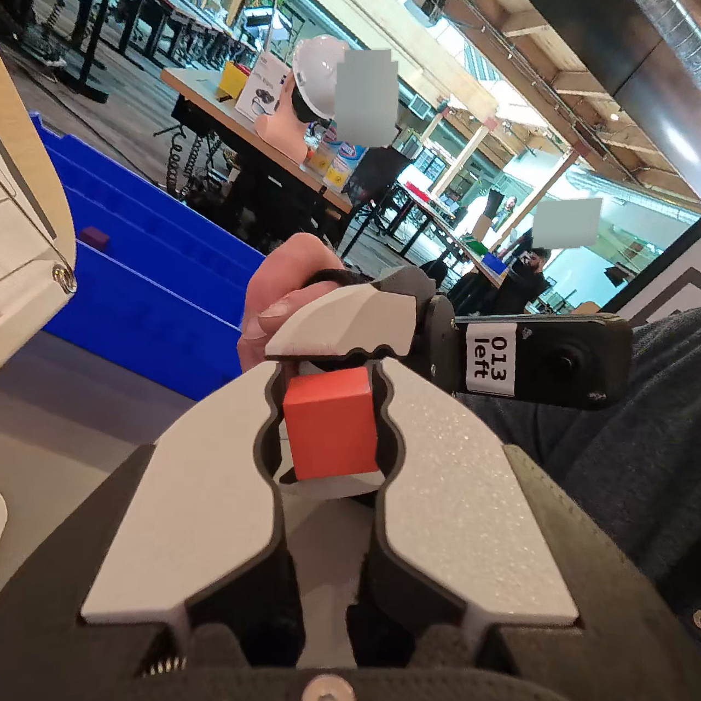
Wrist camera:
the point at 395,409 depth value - 0.103m
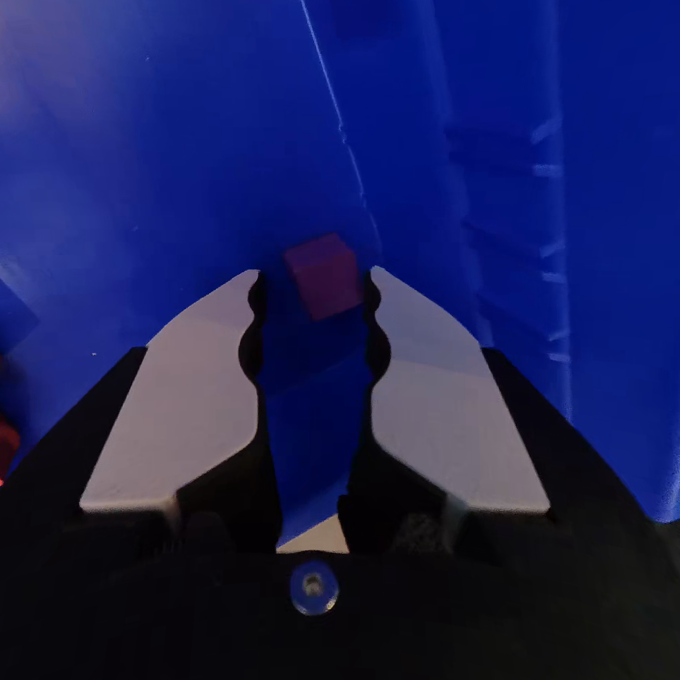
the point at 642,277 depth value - 0.070m
